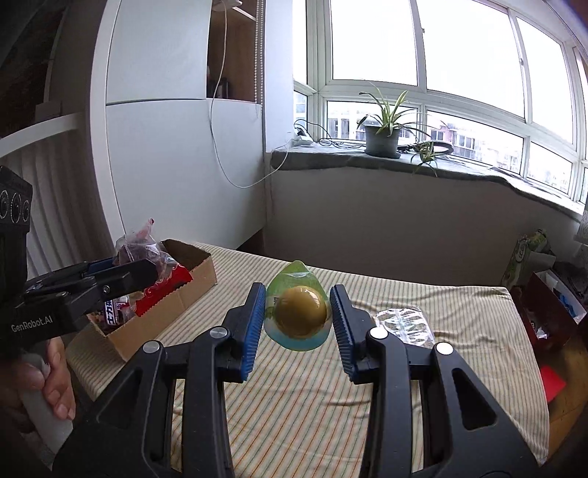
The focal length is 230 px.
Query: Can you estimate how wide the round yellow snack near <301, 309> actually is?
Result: 0.9 in
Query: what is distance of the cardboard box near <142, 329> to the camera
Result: 9.9 in
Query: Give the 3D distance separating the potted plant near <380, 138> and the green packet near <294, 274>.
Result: 30.6 in
